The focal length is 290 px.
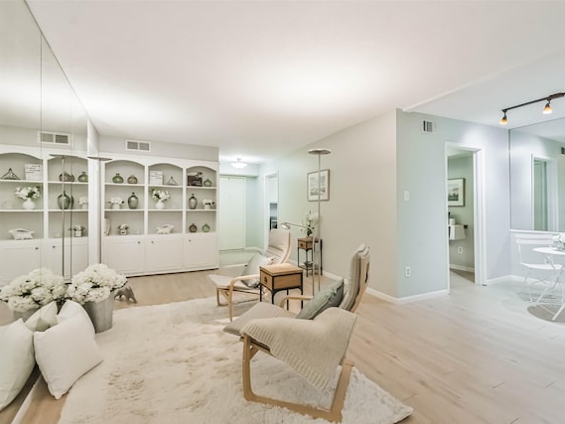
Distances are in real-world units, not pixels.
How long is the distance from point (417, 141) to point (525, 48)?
5.08 ft

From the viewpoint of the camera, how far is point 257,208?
8362 millimetres

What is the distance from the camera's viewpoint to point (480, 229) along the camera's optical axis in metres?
4.34

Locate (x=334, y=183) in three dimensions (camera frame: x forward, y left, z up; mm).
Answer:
(4811, -876, 485)

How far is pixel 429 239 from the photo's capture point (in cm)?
379

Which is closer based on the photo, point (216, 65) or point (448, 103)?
point (216, 65)

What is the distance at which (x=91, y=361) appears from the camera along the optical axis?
2.16 meters

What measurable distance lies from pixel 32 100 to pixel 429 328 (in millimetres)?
3838

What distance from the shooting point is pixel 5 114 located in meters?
1.57

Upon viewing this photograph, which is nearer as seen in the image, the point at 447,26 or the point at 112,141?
the point at 447,26

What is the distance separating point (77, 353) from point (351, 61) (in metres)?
3.09

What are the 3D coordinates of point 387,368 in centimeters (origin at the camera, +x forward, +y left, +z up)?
(214, -80, -118)

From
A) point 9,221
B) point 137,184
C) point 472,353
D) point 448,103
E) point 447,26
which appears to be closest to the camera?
point 9,221

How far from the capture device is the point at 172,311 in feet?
11.0

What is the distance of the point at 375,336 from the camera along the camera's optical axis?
2.70 m

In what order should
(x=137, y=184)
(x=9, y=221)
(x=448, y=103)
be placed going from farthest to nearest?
(x=137, y=184)
(x=448, y=103)
(x=9, y=221)

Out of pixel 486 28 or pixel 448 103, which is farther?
pixel 448 103

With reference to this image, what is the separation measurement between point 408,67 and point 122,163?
495 cm

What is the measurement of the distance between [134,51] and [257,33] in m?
1.07

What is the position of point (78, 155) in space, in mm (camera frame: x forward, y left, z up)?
(3303, 2280, 636)

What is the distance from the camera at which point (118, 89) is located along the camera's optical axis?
3.17 meters

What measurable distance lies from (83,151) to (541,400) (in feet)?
16.1

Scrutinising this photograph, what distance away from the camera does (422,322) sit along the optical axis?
9.89 ft
